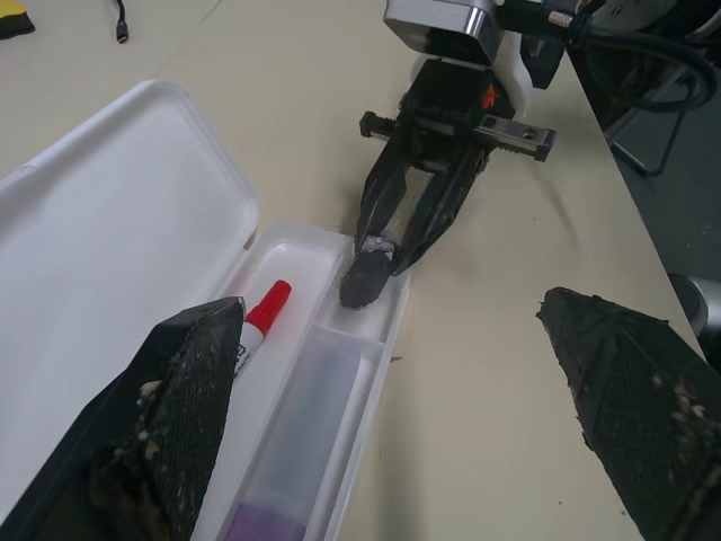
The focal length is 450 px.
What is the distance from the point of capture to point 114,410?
6.1 centimetres

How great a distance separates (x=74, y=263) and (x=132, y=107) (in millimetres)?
67

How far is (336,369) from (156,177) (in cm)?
11.7

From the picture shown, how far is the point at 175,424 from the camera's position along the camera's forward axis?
0.065 m

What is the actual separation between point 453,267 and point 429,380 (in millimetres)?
72

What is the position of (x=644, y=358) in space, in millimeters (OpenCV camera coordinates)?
(44, 13, 68)

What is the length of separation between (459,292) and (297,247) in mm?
94

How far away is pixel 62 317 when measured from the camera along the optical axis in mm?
156

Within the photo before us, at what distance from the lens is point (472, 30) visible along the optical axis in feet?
0.507

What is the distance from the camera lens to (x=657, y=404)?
65 mm

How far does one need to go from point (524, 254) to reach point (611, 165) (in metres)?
0.134

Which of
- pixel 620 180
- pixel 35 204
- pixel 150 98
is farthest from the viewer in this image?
pixel 620 180

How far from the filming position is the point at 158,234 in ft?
0.625

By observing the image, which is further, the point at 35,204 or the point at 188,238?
the point at 188,238

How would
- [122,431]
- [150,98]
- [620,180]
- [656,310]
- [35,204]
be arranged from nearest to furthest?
1. [122,431]
2. [35,204]
3. [150,98]
4. [656,310]
5. [620,180]

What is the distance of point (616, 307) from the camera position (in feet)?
0.270

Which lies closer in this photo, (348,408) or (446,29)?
(446,29)

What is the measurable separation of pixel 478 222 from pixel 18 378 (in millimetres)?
239

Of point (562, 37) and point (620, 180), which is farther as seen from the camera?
point (620, 180)

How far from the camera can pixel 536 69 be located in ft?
0.729

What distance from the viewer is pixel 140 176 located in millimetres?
183

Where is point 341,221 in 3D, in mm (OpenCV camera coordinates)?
(-12, -31, 270)

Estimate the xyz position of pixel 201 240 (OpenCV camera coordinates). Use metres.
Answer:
(-0.076, -0.015, 0.211)
